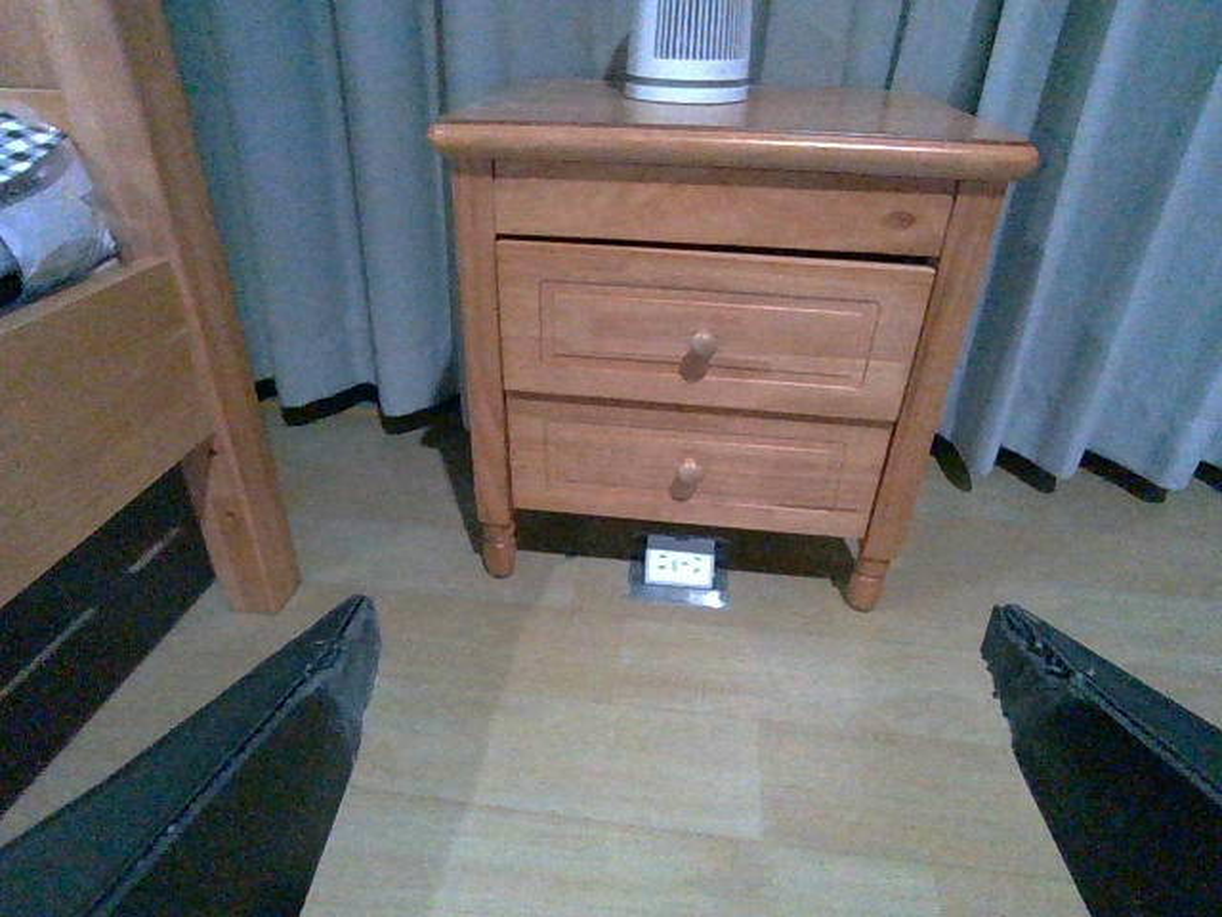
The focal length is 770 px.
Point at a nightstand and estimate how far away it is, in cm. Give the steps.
Position in the image: (718, 297)
Edges: (462, 313), (954, 357)
Apparent size = √((954 − 462)² + (357 − 313)²) = 494 px
Real size ≈ 43.3 cm
Distance from the camera = focal length × real size / apparent size = 770 × 43.3 / 494 = 67.5 cm
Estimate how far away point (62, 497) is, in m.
0.53
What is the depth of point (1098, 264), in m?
0.91
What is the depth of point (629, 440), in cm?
74.7
